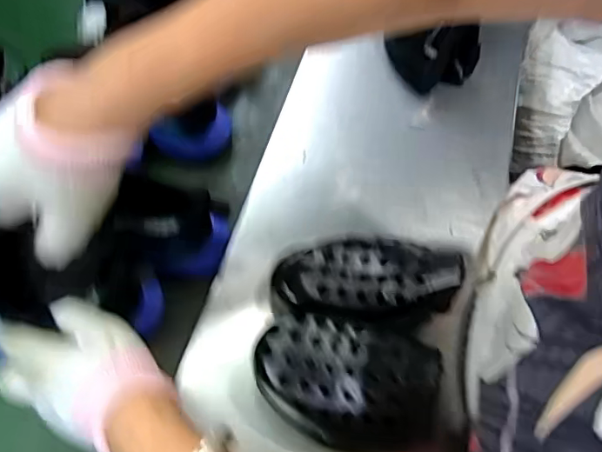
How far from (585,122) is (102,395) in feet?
2.420

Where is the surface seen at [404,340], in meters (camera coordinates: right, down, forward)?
(0.067, 0.074, 0.326)

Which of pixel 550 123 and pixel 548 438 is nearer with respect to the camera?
pixel 548 438

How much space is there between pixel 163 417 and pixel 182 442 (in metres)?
0.018

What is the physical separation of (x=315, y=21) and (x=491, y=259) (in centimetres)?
25.7

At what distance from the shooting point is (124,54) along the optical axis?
0.257 metres

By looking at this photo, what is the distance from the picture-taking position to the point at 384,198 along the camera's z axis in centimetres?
48.3

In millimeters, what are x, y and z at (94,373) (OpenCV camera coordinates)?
(-121, 87, 298)

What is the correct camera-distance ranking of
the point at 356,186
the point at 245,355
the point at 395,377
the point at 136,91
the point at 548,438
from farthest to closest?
the point at 356,186 → the point at 245,355 → the point at 395,377 → the point at 136,91 → the point at 548,438

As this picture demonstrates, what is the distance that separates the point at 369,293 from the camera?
36.6 cm

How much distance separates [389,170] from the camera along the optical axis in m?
0.501

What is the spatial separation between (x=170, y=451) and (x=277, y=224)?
0.734 ft

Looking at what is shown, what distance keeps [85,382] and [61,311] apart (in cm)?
7.1

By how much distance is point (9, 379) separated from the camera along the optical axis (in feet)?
1.104

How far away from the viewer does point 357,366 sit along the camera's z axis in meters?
0.331

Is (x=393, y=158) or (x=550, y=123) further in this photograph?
(x=550, y=123)

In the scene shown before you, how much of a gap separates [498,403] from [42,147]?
0.903 feet

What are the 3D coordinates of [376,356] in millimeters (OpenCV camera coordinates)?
(49, 85, 329)

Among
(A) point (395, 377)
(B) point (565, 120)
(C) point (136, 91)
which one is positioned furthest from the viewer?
(B) point (565, 120)

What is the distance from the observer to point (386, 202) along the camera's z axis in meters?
0.481

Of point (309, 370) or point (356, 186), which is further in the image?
point (356, 186)

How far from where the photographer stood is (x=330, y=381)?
33.4 centimetres

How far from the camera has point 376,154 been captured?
510mm
